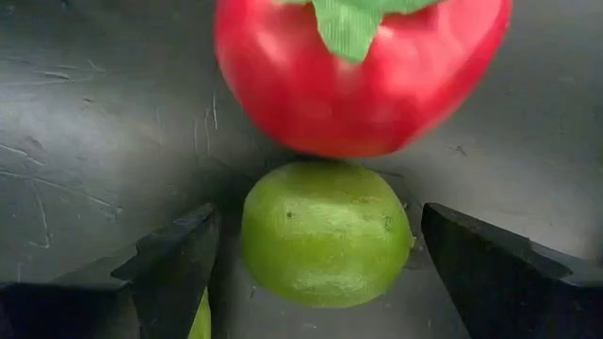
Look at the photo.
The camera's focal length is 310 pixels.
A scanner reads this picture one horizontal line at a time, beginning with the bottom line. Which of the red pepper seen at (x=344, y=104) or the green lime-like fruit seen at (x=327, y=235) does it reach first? the green lime-like fruit
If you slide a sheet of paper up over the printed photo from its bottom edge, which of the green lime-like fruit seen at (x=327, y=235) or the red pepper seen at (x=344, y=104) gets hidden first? the green lime-like fruit
